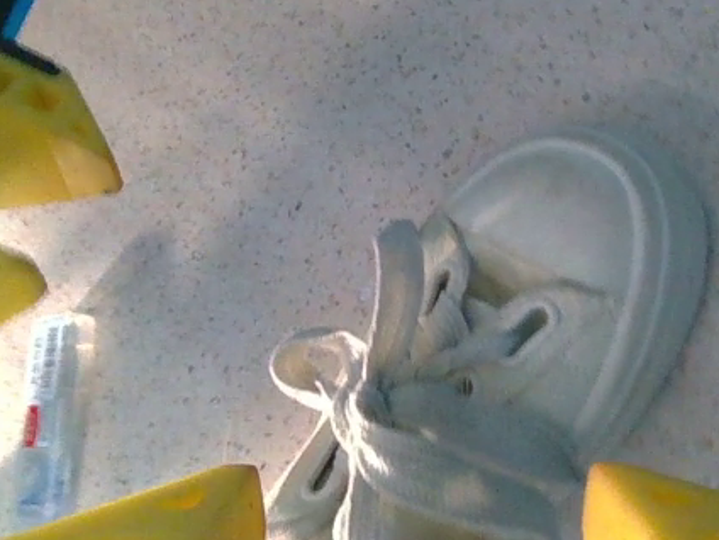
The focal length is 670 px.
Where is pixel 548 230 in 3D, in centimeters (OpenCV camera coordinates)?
(5.6, -1.2, 19.4)

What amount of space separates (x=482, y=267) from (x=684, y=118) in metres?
0.094

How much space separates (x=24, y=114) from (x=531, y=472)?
17.5 cm

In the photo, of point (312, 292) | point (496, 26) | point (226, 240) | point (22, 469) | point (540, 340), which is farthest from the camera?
point (22, 469)

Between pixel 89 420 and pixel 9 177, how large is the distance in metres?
0.229

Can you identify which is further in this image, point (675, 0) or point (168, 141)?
point (168, 141)

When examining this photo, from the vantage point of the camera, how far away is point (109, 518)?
78mm

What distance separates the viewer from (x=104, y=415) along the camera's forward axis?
15.62 inches

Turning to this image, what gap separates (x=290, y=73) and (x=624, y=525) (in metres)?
0.321

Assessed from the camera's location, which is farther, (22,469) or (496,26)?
(22,469)

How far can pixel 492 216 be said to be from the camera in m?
0.208

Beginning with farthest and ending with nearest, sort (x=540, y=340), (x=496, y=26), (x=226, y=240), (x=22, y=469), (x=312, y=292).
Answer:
(x=22, y=469), (x=226, y=240), (x=312, y=292), (x=496, y=26), (x=540, y=340)

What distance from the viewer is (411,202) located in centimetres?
29.2

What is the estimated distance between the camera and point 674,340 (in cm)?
19.9

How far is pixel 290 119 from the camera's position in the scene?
1.150ft

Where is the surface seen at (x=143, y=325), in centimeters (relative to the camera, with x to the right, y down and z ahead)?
(-12.3, 3.1, 39.2)

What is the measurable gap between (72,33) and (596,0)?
419 millimetres

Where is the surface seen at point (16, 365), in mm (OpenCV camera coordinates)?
(-232, 65, 469)

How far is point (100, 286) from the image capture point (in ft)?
1.399

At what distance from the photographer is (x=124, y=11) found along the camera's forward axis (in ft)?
1.574

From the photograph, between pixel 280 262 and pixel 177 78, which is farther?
pixel 177 78

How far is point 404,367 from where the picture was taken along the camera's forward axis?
0.197 m

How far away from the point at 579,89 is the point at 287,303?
0.165m
